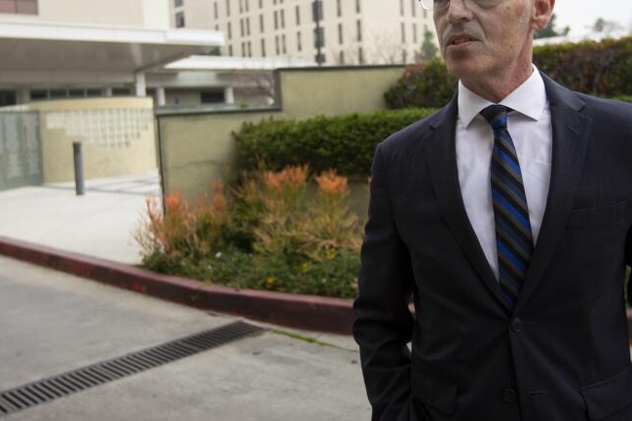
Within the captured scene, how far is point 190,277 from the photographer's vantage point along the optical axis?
6953mm

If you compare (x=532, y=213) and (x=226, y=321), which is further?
(x=226, y=321)

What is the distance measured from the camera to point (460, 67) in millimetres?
1673

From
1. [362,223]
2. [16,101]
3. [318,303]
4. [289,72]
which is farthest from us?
[16,101]

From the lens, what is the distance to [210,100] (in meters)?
49.3

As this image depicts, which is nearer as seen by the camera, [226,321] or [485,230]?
[485,230]

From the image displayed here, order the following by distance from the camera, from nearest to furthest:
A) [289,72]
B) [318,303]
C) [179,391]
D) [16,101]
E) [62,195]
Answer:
[179,391] → [318,303] → [289,72] → [62,195] → [16,101]

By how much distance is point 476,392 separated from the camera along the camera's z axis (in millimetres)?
1613

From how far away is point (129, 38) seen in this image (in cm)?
2785

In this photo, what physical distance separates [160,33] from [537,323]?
29098 millimetres

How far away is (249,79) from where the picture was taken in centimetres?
4667

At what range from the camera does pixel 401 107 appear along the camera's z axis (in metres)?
10.4

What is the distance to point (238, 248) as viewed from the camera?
24.8ft

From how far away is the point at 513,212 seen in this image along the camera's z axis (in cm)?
160

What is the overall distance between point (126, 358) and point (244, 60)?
4201 centimetres

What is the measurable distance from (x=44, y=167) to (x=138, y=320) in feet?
49.3

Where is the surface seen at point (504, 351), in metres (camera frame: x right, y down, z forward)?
(0.44, 0.33, 1.58)

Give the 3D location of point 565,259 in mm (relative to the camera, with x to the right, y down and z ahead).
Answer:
(576, 111, 1559)

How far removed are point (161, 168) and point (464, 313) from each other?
759cm

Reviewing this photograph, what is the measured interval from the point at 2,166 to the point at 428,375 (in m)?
18.8

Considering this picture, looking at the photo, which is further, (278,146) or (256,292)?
(278,146)

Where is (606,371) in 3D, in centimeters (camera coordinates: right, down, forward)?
(70, 39, 165)

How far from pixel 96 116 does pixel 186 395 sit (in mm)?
17355
